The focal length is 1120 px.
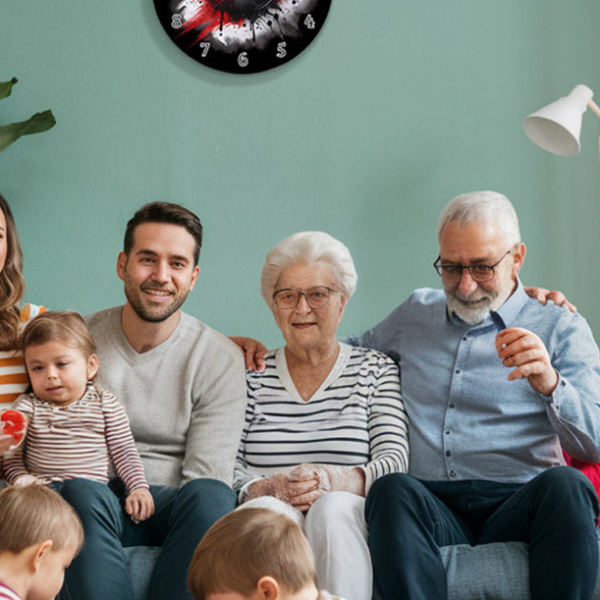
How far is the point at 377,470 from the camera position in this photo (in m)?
2.32

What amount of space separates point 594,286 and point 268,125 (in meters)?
1.07

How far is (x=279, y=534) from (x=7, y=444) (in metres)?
0.86

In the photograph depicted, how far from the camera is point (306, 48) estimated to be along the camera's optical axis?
3357 millimetres

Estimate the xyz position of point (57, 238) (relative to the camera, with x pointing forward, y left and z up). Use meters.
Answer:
(3.30, 0.72, 0.18)

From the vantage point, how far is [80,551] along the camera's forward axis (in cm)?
203

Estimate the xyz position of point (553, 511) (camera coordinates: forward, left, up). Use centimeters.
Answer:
(212, -48, -40)

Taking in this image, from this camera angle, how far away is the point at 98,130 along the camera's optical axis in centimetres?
331

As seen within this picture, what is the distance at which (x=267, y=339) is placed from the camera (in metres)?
3.34

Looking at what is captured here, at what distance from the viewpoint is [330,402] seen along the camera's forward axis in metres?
2.43

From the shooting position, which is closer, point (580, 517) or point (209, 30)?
point (580, 517)

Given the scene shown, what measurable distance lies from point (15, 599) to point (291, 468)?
3.45 ft

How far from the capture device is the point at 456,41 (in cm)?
338

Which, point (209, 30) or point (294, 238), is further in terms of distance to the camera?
point (209, 30)

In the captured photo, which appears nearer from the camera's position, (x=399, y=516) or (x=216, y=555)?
(x=216, y=555)

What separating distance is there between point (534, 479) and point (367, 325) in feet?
3.89

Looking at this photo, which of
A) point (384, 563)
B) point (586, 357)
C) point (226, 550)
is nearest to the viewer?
point (226, 550)

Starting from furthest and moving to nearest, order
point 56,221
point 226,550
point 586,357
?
point 56,221 > point 586,357 > point 226,550

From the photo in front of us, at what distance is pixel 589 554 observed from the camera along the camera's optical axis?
2089mm

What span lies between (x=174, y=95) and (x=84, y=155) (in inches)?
12.4

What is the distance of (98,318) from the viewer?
2.55 m

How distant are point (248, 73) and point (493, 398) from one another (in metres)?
1.39

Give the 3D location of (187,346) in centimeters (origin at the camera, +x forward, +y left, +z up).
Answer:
(249, 25, -10)
